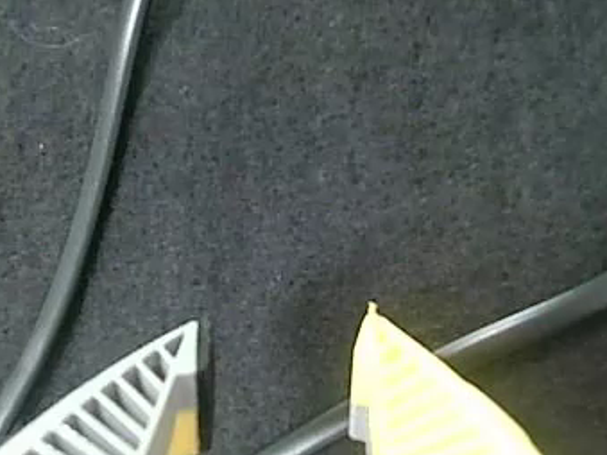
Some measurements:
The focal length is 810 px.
the point at 303,303 distance from the point at 196,224 (inches):
0.9
depth at the point at 176,51 (inches):
5.6
the point at 529,97 depth (from camera) (inches):
5.1
straight-line distance the point at 176,51 to the point at 416,169 (inches):
1.9
the point at 416,169 z-depth (inches):
5.2
